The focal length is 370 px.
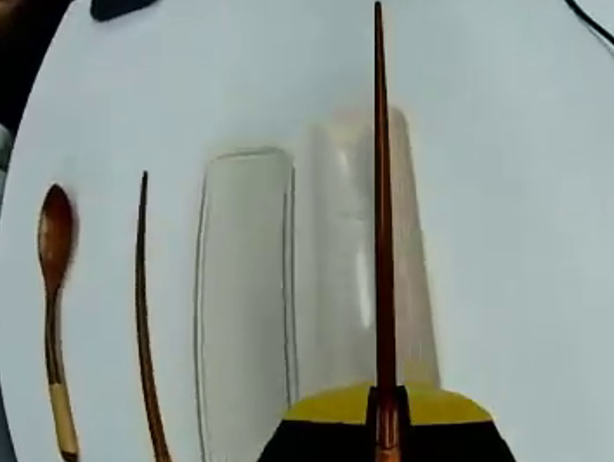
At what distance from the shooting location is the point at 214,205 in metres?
0.208

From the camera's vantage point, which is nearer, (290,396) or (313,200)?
(290,396)

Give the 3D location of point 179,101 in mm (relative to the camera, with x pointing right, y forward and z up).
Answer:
(-94, 240, 90)

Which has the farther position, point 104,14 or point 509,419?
point 104,14

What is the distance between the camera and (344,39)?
23.8 cm

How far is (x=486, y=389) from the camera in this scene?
0.155 m

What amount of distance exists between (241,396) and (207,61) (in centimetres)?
22.6

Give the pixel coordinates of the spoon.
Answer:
(52,320)

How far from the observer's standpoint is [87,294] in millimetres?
204

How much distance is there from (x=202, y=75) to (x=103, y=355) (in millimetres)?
199

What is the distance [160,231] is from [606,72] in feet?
1.155

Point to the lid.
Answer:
(243, 311)

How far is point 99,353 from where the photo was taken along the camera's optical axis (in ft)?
0.626

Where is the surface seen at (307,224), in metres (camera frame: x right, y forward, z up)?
(0.000, 0.195, 0.003)

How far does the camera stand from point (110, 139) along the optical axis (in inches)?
9.46

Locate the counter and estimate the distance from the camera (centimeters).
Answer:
[569,216], 17.5 centimeters

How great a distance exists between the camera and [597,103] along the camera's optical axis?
196 millimetres

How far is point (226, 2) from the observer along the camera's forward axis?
0.274 meters

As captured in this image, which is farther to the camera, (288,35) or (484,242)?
(288,35)

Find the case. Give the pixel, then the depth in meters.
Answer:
(358, 259), 0.184 meters

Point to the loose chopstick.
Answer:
(144, 337)

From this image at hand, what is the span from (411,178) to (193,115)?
0.150 meters
